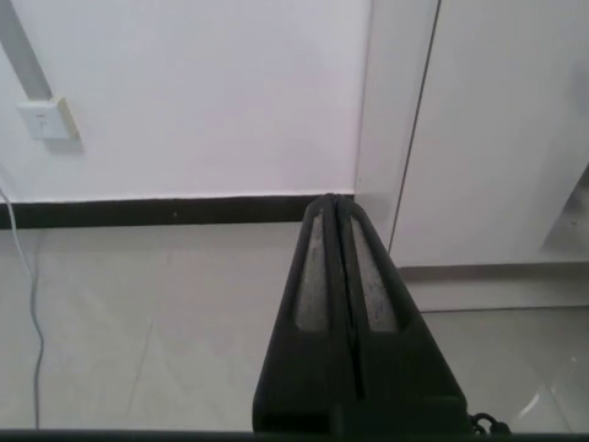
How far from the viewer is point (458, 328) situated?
1.920 ft

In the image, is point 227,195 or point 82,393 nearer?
point 82,393

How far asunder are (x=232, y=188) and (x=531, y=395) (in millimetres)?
538

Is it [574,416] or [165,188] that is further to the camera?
[165,188]

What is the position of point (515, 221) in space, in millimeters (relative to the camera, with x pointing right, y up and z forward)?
(266, -1, 472)

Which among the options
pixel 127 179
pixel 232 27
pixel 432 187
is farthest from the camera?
pixel 127 179

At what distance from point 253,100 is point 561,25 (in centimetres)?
38.7

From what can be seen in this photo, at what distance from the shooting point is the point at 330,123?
24.40 inches

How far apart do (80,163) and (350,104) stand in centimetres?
43.7

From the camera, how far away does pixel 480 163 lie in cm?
41.3

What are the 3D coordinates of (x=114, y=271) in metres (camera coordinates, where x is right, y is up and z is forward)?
(-0.292, -0.083, 0.652)

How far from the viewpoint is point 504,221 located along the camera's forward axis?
471mm

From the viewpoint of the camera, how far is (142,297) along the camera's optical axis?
61.9 centimetres

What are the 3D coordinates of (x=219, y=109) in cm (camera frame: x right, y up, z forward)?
(-11.2, 16.5, 59.8)

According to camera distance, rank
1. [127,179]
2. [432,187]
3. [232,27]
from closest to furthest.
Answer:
[432,187]
[232,27]
[127,179]

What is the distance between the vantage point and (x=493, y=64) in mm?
345

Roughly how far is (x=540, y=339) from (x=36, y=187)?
831 mm

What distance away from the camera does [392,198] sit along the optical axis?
438 mm

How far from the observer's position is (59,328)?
58.6cm

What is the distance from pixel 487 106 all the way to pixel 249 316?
1.372 ft

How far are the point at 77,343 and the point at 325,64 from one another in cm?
52.9

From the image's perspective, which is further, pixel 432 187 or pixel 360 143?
pixel 360 143

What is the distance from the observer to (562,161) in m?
0.417
